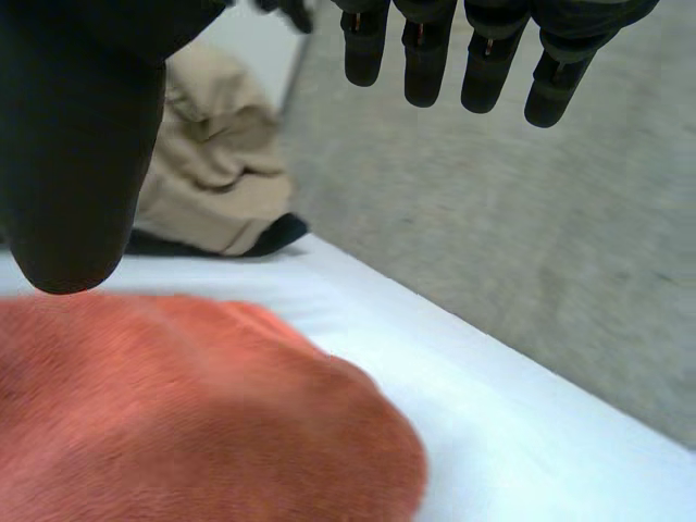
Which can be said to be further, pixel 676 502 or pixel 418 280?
pixel 418 280

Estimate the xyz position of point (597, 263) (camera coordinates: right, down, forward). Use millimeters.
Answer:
(321, 8, 539)

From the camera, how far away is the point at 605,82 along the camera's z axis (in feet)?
1.760

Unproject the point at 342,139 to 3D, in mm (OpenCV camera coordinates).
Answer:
(-4, -217, 789)

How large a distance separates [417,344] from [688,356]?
312mm

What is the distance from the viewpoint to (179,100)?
0.472 m

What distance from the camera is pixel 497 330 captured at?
2.013 feet

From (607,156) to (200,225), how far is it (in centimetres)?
49.7

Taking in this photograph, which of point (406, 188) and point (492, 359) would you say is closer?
point (492, 359)

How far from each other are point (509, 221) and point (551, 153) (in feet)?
0.343

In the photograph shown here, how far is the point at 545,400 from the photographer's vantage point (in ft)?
1.511

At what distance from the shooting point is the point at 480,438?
0.336 meters

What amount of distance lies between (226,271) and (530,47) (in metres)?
0.509

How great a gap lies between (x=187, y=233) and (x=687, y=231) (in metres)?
0.557

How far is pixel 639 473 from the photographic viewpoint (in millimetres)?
379

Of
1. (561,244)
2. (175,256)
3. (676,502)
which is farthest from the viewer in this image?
(561,244)

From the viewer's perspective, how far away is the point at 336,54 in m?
0.799

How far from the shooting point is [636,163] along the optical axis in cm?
51.5

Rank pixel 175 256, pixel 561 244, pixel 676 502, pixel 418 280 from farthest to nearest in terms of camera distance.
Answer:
pixel 418 280 > pixel 561 244 > pixel 175 256 > pixel 676 502

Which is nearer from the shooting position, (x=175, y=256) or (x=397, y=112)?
(x=175, y=256)

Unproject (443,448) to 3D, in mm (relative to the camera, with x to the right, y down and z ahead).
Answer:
(71, 137, 306)

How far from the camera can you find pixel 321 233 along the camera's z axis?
0.819 m

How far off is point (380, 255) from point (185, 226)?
37.4cm
